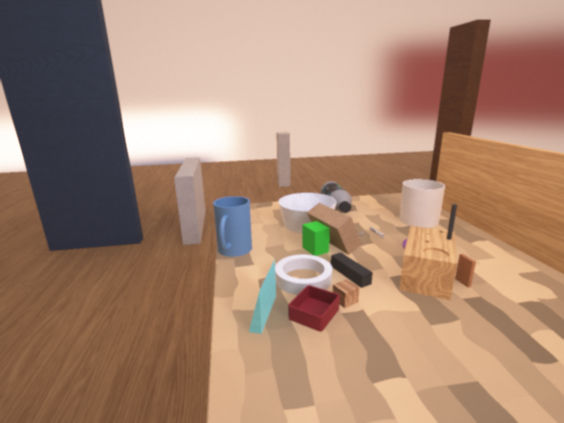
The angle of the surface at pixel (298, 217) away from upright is 12 degrees.
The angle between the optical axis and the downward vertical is 70 degrees.
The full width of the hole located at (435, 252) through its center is 1.6 inches.
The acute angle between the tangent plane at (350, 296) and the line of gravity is 1 degree.
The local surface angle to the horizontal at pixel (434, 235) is 0 degrees.
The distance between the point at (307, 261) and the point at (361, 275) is 4.3 inches.
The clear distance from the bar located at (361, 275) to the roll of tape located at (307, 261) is 0.8 inches.
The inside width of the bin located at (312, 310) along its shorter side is 2.1 inches.
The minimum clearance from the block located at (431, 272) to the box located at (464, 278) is 0.3 inches.
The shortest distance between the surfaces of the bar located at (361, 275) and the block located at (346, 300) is 1.3 inches.
